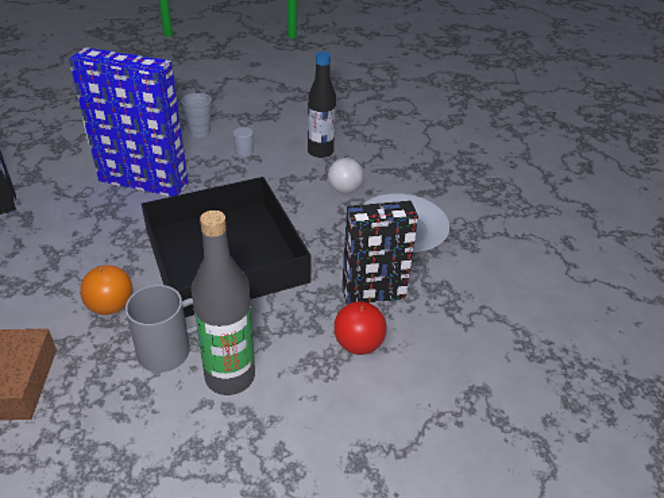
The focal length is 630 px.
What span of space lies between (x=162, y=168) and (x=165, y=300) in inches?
14.62

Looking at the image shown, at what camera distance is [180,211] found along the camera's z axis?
118.5 cm

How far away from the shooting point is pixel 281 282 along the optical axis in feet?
3.49

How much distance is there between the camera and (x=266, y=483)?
819 mm

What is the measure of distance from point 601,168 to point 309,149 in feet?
2.11

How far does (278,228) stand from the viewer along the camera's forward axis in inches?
46.98

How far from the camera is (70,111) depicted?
4.954 ft

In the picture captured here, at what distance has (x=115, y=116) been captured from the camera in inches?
46.05

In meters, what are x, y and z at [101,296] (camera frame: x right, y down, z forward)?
(-0.361, 0.074, 0.972)

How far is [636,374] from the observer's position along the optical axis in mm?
975

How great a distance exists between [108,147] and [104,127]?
0.05 meters

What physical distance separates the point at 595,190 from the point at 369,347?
26.94 inches

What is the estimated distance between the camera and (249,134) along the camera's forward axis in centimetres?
136.0

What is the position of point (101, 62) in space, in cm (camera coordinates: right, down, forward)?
(-41.6, -33.7, 110.3)
